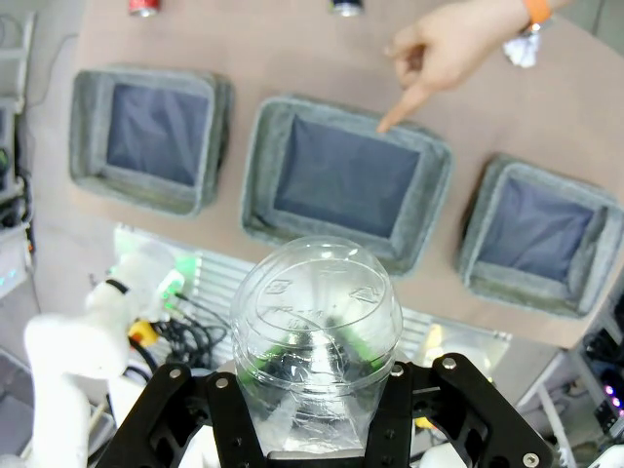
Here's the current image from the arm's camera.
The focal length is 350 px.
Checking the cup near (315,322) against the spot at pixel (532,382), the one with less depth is the cup near (315,322).
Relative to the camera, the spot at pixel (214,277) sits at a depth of 33.6 inches.
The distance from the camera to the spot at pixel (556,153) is 19.5 inches.
